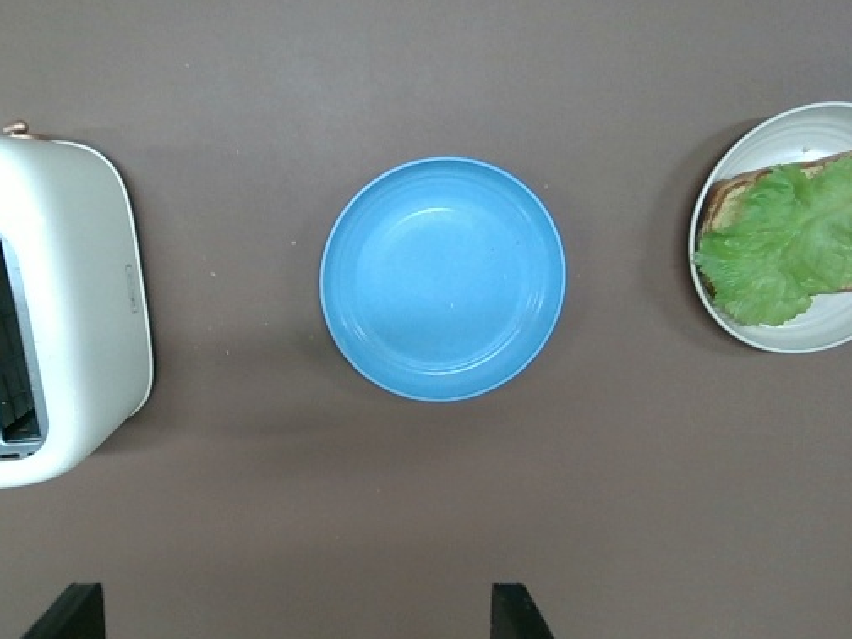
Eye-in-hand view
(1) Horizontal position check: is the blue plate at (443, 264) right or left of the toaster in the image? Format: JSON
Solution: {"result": "right"}
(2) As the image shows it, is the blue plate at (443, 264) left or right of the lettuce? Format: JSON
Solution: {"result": "left"}
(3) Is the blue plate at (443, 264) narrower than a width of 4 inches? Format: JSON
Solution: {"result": false}
